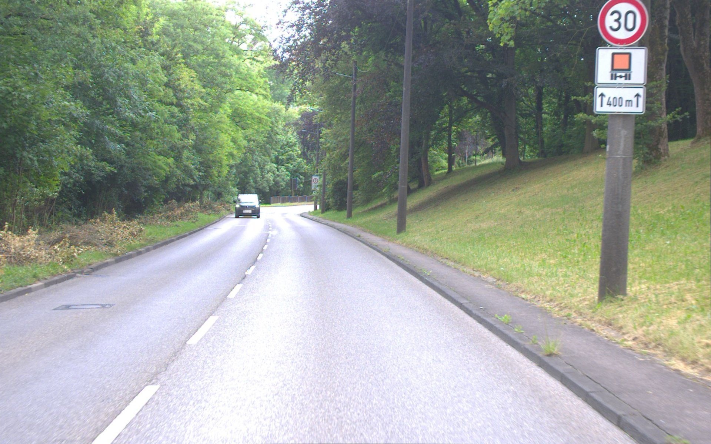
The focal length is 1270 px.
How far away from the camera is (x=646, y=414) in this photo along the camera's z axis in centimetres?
848

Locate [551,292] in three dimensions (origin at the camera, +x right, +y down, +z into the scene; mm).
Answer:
(2856, 1077, 18214)

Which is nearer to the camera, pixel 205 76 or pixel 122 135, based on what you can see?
pixel 122 135

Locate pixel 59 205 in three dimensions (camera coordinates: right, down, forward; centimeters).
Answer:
(-991, -40, 4285)

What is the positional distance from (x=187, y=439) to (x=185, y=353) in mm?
4421

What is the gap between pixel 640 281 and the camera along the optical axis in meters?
16.8

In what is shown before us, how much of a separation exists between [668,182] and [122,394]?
76.2ft

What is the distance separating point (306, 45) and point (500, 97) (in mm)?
10831

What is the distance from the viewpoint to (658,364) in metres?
11.1

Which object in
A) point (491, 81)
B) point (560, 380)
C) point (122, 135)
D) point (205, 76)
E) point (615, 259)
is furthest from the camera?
point (205, 76)

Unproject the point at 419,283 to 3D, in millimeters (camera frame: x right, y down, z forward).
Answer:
(1190, 1181, 22909)

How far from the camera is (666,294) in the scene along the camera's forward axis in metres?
15.2

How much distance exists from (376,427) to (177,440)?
132 centimetres

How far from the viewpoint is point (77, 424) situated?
861cm

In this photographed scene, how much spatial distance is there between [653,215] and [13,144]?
51.6 feet

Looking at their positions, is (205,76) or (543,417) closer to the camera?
(543,417)

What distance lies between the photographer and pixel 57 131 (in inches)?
1273

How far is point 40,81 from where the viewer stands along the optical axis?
3436 cm

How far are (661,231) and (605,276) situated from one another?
5230 millimetres

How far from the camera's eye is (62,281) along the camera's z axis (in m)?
22.3

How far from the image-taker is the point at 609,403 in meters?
8.92

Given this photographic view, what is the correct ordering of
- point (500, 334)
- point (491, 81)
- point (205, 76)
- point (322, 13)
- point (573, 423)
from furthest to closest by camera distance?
point (205, 76) → point (491, 81) → point (322, 13) → point (500, 334) → point (573, 423)

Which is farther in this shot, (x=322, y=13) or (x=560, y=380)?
(x=322, y=13)
